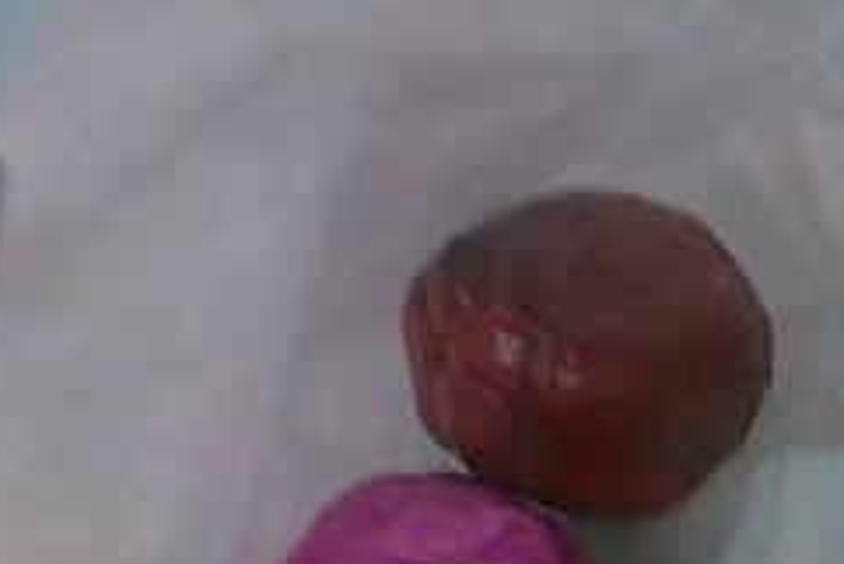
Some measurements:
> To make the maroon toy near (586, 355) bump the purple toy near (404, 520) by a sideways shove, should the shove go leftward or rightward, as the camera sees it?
Leftward.
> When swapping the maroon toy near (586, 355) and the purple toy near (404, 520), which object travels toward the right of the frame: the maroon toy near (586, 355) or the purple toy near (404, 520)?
The purple toy.
